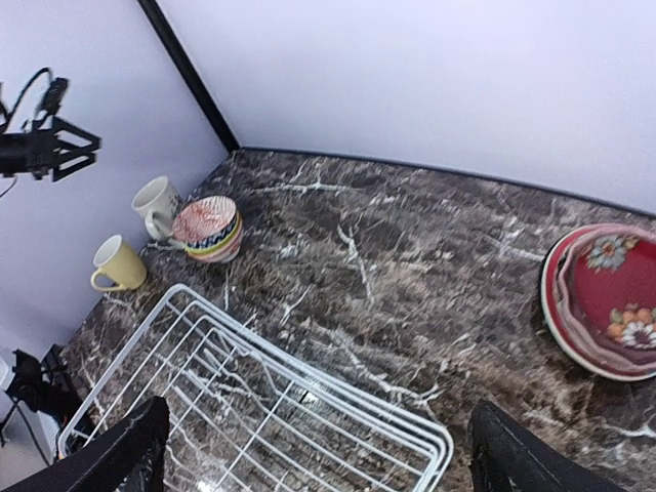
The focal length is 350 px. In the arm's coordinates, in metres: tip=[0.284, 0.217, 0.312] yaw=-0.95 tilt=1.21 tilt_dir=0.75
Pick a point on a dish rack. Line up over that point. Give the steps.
Dish rack: at (262, 420)
Where the gripper would land: (412, 482)
Gap right in the image ~ -0.180 m
Gap up in the image ~ 0.089 m
Image right, in the arm's axes = (cos(yaw), sin(yaw)) = (cos(-0.95), sin(-0.95)) = (0.582, -0.813)
Image up, in the arm's axes = (-sin(yaw), cos(yaw)) = (0.813, 0.582)
Move = gap right * image right + gap up * image up = -0.180 * (0.582, -0.813) + 0.089 * (0.813, 0.582) = (-0.032, 0.198) m
Goal = tip + move = (0.284, 0.217) + (-0.032, 0.198) = (0.252, 0.415) m
Length of the move = sqrt((-0.032)**2 + 0.198**2) = 0.201 m
Already lined up (within 0.02 m)? 0.201 >= 0.02, so no
